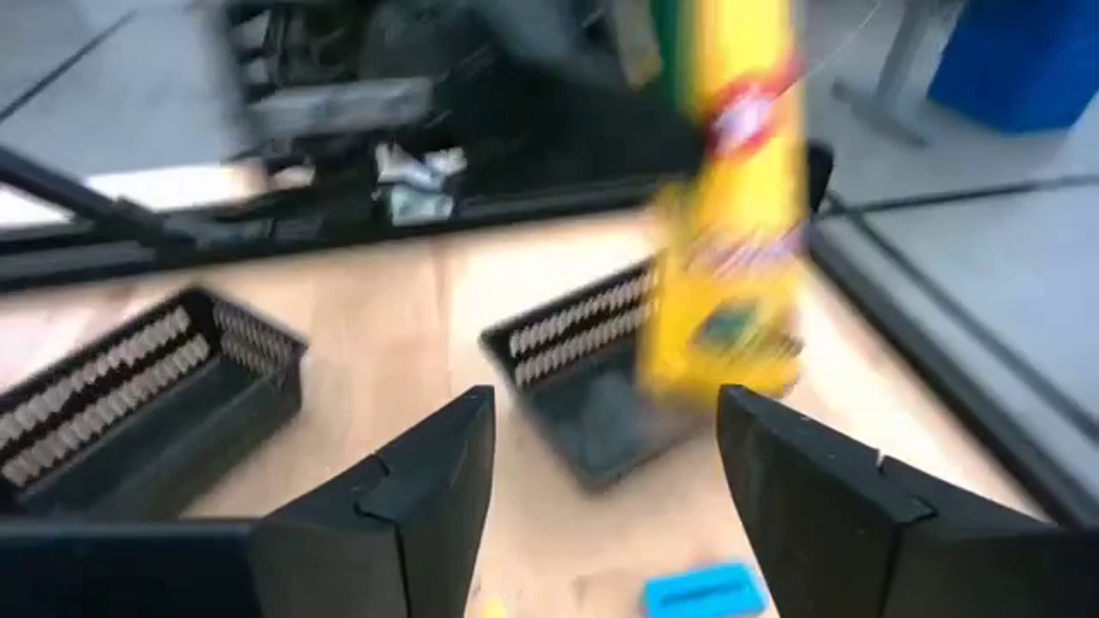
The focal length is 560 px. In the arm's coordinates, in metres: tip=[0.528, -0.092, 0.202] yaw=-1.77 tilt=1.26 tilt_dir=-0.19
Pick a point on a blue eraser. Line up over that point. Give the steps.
Blue eraser: at (715, 591)
Spot straight below the gripper: below the image
Error right in the image ≈ 0.060 m
Error up in the image ≈ 0.050 m
Image right, in the arm's axes = (cos(yaw), sin(yaw)) = (cos(-1.77), sin(-1.77)) = (-0.198, -0.980)
Image up, in the arm's axes = (-sin(yaw), cos(yaw)) = (0.980, -0.198)
Move = error right × image right + error up × image up = 0.060 × (-0.198, -0.980) + 0.050 × (0.980, -0.198) = (0.037, -0.069) m
New position = tip + move = (0.528, -0.092) + (0.037, -0.069) = (0.565, -0.161) m
Length of the move = √(0.037² + (-0.069)²) = 0.078 m
Lined up before moving (within 0.02 m)? 0.078 ≥ 0.02, so no
